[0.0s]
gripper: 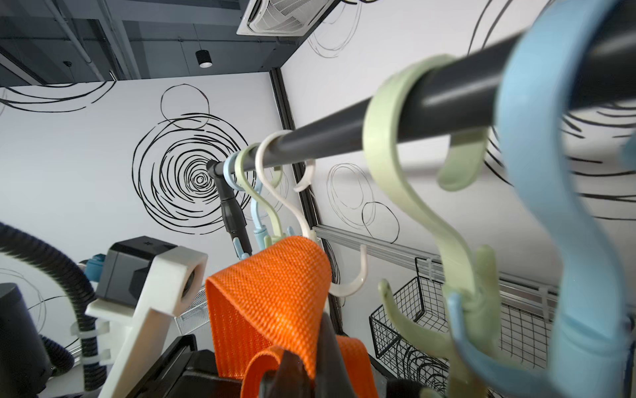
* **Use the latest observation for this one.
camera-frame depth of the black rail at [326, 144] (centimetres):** 10.6
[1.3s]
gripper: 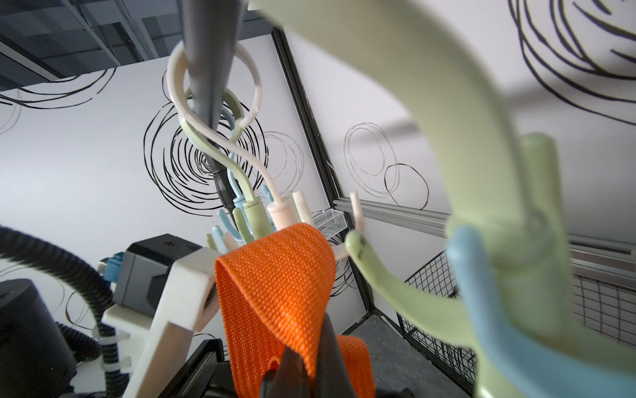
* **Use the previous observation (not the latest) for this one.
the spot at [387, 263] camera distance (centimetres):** 59.4
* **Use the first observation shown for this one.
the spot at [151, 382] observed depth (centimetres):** 13.8
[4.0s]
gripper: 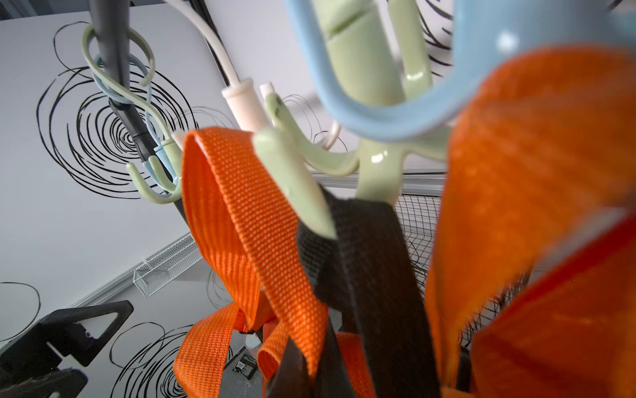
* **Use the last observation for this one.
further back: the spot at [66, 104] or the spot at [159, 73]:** spot at [159, 73]
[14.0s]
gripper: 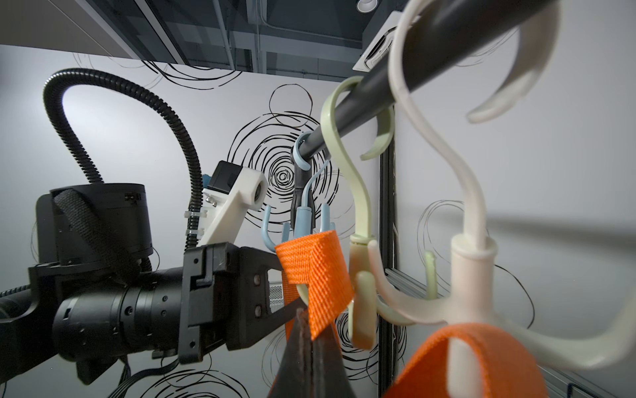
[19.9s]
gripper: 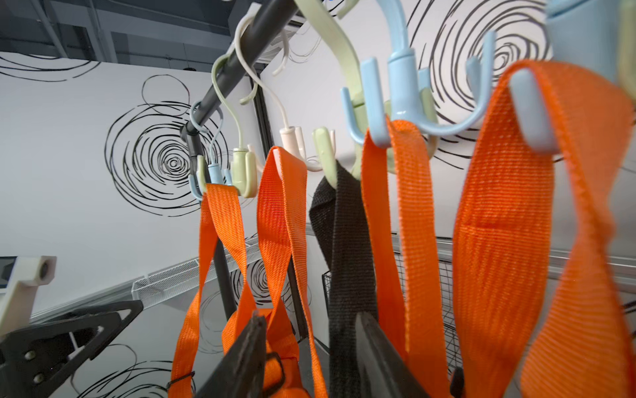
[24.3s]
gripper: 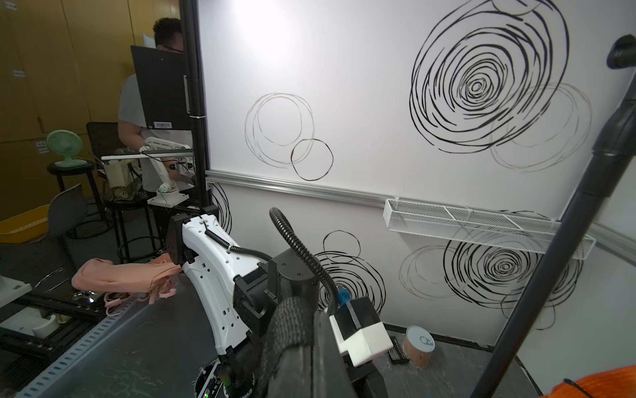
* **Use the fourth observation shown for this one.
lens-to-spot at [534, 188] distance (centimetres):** 32.3
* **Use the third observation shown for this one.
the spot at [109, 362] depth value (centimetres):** 58.3
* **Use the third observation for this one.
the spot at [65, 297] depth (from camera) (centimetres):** 52.2
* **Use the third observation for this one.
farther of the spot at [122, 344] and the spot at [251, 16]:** spot at [122, 344]
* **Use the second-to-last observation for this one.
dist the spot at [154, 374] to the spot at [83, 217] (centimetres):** 44.8
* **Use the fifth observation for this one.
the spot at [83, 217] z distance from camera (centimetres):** 54.8
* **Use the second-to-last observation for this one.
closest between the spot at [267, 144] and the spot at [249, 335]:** spot at [249, 335]
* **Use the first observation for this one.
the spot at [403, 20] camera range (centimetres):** 37.0
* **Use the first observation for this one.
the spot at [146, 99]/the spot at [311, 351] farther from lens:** spot at [146, 99]
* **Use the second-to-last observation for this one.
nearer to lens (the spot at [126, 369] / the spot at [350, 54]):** spot at [350, 54]
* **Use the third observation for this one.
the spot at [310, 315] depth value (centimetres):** 7.3
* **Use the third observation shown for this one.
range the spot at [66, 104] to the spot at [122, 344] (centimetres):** 57.4
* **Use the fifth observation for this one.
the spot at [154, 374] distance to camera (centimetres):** 63.0
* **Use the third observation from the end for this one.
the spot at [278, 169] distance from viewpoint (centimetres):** 61.9
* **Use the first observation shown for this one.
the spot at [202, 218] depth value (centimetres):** 64.6
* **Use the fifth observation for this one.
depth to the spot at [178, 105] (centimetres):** 67.6
